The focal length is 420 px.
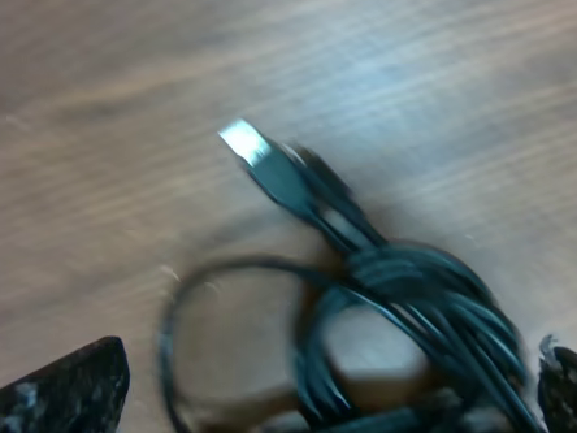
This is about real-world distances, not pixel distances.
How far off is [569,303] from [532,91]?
3.60 inches

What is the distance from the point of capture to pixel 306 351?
173mm

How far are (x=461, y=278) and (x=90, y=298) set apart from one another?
0.512 ft

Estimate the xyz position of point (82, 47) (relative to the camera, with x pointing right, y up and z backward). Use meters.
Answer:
(-0.084, 0.070, -0.184)

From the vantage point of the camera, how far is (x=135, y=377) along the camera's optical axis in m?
0.195

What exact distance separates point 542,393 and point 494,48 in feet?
0.438

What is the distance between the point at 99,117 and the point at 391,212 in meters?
0.128

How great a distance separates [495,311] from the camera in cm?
14.5

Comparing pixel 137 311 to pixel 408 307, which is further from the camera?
pixel 137 311

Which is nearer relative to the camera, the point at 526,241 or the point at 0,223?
the point at 526,241

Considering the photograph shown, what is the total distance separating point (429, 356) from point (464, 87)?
0.109 metres

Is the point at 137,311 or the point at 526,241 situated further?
the point at 137,311

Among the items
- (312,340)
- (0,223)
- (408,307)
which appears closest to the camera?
(408,307)

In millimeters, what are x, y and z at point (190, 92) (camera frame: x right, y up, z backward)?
(-40, 51, -180)

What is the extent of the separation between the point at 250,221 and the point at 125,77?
0.079 m

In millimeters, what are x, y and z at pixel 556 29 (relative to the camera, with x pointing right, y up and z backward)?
(109, 76, -158)

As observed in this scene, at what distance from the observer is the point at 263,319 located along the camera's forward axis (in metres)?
0.185

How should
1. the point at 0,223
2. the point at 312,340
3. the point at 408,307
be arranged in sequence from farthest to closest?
the point at 0,223, the point at 312,340, the point at 408,307

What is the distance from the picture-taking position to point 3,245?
197 millimetres

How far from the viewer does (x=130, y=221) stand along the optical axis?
18.8cm

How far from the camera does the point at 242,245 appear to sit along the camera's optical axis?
0.183 m

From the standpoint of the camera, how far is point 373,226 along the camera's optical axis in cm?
17.4

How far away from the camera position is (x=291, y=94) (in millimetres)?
174
